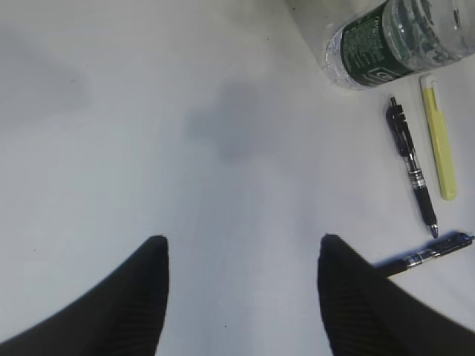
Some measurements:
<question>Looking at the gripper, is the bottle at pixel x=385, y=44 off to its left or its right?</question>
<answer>Going by the photo, right.</answer>
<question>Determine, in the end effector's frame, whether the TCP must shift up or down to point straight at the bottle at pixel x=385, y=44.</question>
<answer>Shift up.</answer>
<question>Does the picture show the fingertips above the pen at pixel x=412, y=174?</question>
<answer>No.</answer>
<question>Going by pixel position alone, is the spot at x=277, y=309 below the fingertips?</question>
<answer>Yes.</answer>
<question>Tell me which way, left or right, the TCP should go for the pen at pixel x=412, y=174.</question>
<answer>Confirmed: right.</answer>
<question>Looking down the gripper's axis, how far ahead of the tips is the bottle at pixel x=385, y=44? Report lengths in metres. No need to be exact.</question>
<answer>0.17 m from the fingertips.</answer>
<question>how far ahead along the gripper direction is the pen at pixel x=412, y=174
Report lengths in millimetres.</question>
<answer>Approximately 229 mm.</answer>
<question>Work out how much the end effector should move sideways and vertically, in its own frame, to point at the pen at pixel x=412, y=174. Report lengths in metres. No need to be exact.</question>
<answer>It's 0.16 m to the right and 0.06 m down.</answer>
